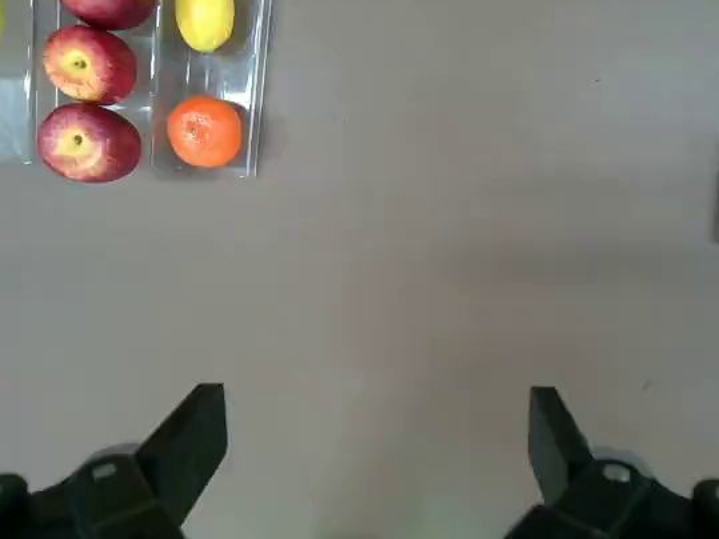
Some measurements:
Q: Quick one: lateral offset from the jaws to the orange (millimetres)? Return JSON. Positive means right.
A: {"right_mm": -203}
Q: Vertical misalignment, gripper frame, to the orange: how much and which way (millimetres)? Return JSON. Positive means down.
A: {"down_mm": -105}
